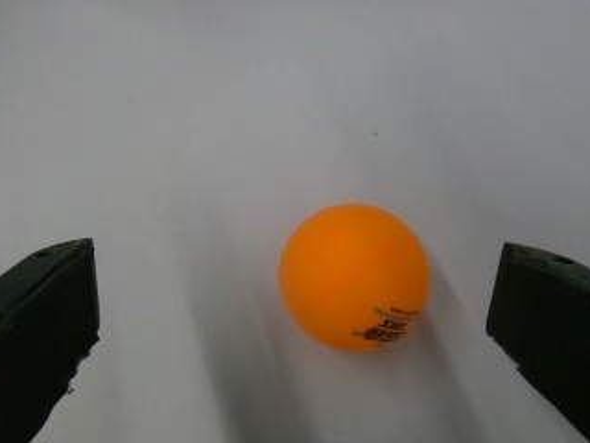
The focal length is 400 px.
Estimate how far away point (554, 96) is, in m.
0.15
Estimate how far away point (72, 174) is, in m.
0.17
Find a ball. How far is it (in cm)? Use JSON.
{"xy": [354, 275], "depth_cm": 9.6}
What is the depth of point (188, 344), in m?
0.13
